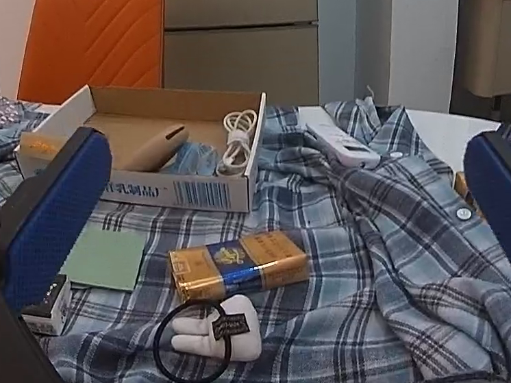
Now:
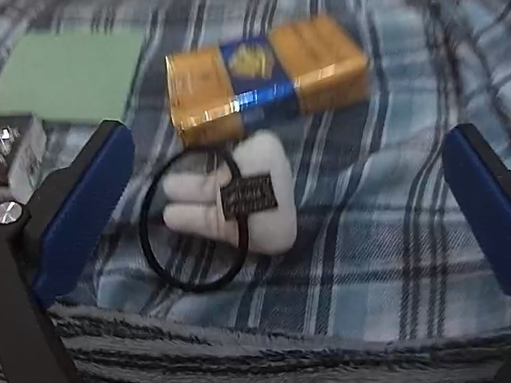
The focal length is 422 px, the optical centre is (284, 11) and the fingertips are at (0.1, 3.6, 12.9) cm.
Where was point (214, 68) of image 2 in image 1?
[204, 258]
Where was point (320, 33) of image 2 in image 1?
[275, 241]
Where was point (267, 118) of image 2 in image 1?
[240, 289]
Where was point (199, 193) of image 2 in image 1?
[196, 329]
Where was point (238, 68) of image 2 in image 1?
[220, 258]
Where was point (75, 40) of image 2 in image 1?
[91, 233]
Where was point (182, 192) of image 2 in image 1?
[184, 328]
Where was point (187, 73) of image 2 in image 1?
[185, 260]
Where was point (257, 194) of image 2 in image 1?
[236, 324]
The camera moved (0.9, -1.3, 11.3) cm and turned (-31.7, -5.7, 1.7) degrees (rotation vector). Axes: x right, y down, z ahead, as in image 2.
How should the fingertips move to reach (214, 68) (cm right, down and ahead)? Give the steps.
Same point in image 1: (204, 258)
Lens distortion: too large to triangulate
Estimated depth ≈ 19.0 cm
Right of the camera = (x - centre x) * depth / focal length = (214 - 284) * 19.0 / 422 = -3.2 cm
Down from the camera = (y - centre y) * depth / focal length = (68 - 11) * 19.0 / 422 = 2.6 cm
From the fingertips = (right, down, depth) - fingertips = (-3.2, 2.6, 19.0) - (0.1, 3.6, 12.9) = (-3.3, -1.0, 6.1) cm
Between the fingers? no
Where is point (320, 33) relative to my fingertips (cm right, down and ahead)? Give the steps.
Same point in image 1: (275, 241)
Lens distortion: too large to triangulate
Estimated depth ≈ 20.3 cm
Right of the camera = (x - centre x) * depth / focal length = (320 - 284) * 20.3 / 422 = 1.7 cm
Down from the camera = (y - centre y) * depth / focal length = (33 - 11) * 20.3 / 422 = 1.1 cm
From the fingertips = (right, down, depth) - fingertips = (1.7, 1.1, 20.3) - (0.1, 3.6, 12.9) = (1.6, -2.5, 7.4) cm
Between the fingers? no
